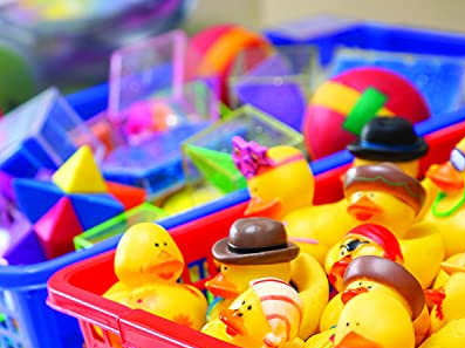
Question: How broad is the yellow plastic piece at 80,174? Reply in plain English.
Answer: roughly 0.031 m

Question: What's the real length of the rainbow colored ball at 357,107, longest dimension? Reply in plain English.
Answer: It measures roughly 0.080 m.

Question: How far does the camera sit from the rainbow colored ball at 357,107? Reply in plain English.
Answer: Looks like 1.078 m.

